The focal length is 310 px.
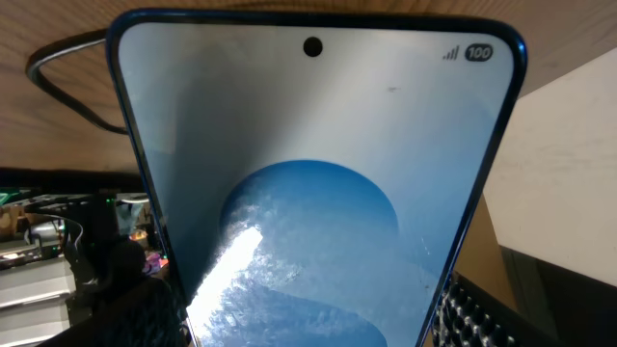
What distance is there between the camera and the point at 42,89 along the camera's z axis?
0.188 metres

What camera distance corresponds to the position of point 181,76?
0.066 meters

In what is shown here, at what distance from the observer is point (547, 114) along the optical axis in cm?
56.7

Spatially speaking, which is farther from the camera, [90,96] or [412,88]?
[90,96]

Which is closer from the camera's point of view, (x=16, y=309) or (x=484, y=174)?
(x=484, y=174)

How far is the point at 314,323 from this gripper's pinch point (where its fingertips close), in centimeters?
1.4

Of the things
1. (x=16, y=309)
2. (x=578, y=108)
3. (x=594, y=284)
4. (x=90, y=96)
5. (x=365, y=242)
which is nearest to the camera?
(x=365, y=242)

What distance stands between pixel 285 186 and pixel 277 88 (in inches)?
0.94

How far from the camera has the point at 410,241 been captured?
82 millimetres

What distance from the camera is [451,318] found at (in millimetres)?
90

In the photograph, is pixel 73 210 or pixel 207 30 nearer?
pixel 207 30

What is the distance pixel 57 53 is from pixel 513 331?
0.697 ft

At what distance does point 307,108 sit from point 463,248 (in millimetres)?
958

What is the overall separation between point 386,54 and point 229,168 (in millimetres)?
43

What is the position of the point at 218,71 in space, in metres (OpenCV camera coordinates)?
(-0.019, -0.021, 0.065)

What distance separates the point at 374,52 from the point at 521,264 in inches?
39.45

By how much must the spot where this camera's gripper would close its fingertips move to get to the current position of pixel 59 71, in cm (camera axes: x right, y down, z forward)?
(-14.1, -9.1, 7.9)

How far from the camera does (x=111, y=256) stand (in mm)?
429

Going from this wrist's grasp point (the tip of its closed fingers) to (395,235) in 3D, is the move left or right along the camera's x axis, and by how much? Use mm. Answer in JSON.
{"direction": "right", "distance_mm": 23}

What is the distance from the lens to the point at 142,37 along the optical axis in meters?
0.063

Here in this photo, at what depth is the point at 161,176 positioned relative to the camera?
77 mm

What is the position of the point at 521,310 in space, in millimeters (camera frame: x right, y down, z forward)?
(572, 373, 845)

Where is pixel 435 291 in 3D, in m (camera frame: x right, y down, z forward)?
(0.035, 0.034, 0.089)

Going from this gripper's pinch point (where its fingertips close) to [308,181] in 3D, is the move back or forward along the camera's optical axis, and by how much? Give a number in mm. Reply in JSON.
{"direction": "back", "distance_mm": 19}

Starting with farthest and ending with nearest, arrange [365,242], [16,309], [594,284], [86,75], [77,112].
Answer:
1. [594,284]
2. [16,309]
3. [77,112]
4. [86,75]
5. [365,242]

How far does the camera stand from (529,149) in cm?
64.0

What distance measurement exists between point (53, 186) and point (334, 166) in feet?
1.583
